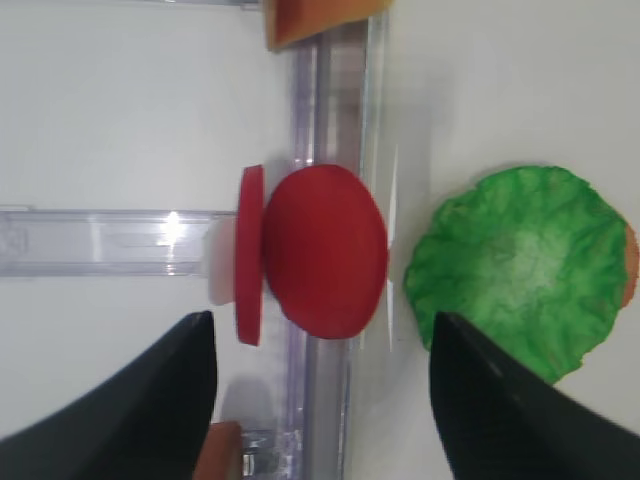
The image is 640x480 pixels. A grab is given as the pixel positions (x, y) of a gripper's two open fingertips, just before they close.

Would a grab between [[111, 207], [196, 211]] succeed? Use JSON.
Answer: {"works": false, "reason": "misses"}

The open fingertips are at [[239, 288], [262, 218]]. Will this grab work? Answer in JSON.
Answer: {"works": false, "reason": "too_narrow"}

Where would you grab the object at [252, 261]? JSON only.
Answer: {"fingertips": [[212, 253], [288, 254]]}

